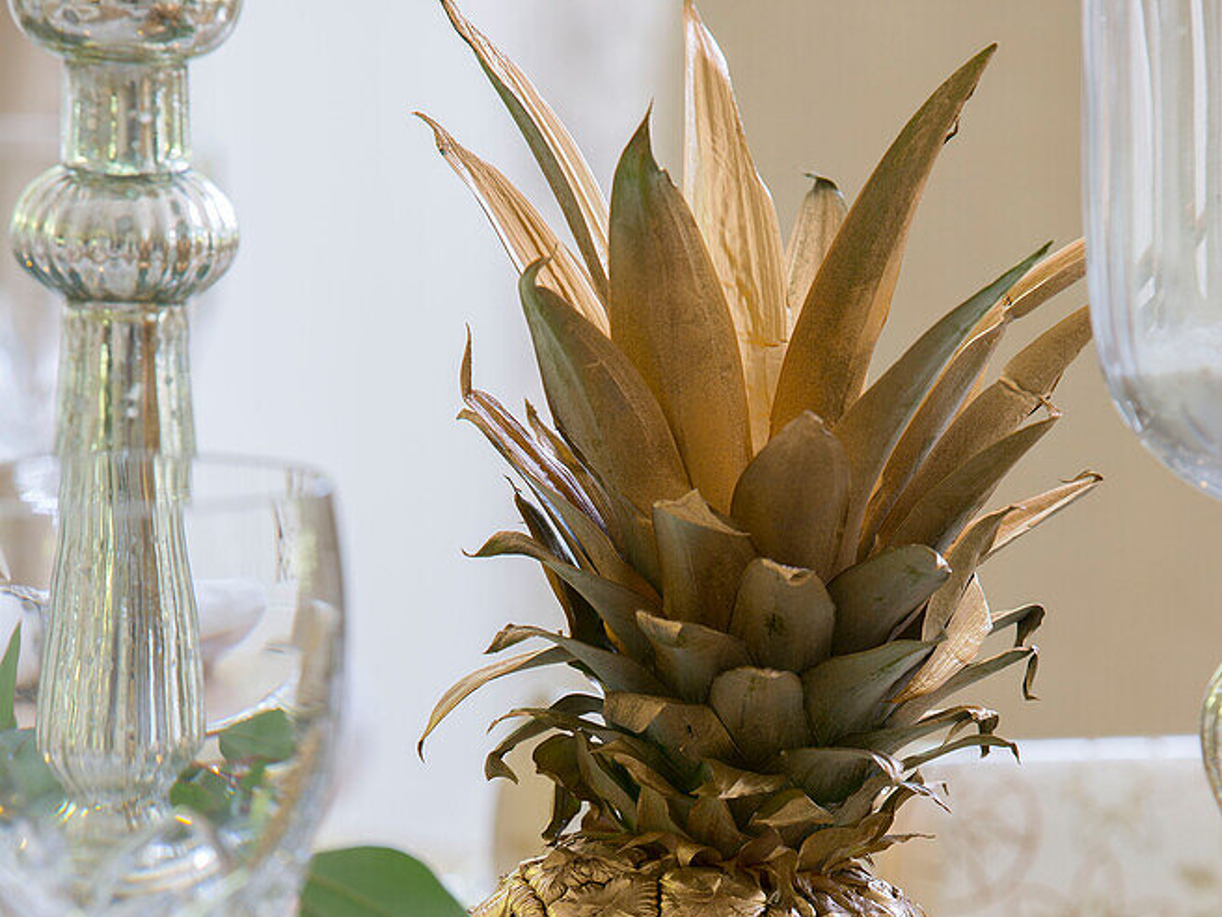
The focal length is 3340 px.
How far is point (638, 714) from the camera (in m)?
0.699
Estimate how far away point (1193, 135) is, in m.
0.635
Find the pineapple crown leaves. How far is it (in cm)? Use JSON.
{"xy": [751, 487], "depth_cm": 69.5}
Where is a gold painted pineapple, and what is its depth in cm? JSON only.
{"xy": [725, 768], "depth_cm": 71.0}
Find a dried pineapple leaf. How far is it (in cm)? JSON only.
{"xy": [733, 215], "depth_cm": 73.8}
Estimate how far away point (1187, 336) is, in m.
0.635
